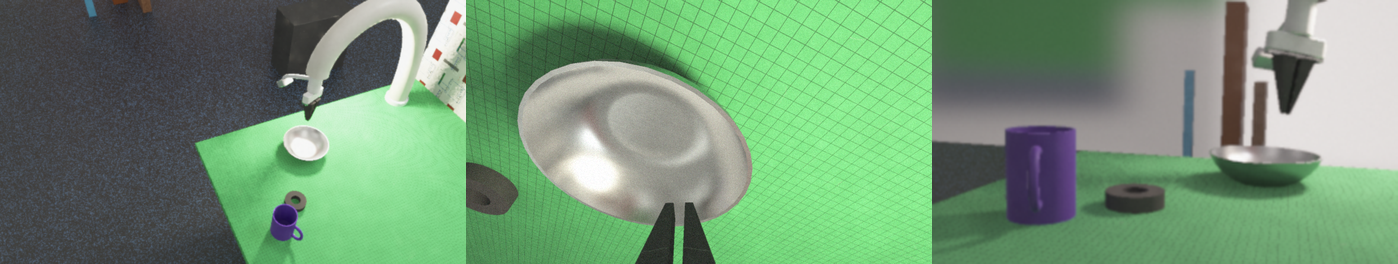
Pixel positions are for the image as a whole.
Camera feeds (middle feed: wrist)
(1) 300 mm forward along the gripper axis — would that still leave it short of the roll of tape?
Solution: No.
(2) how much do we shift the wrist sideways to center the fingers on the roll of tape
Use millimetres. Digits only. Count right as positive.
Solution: -207
